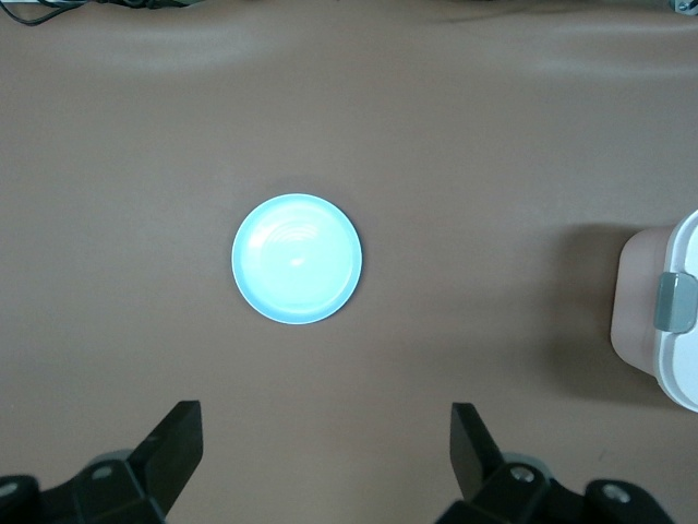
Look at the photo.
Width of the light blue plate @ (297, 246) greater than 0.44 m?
no

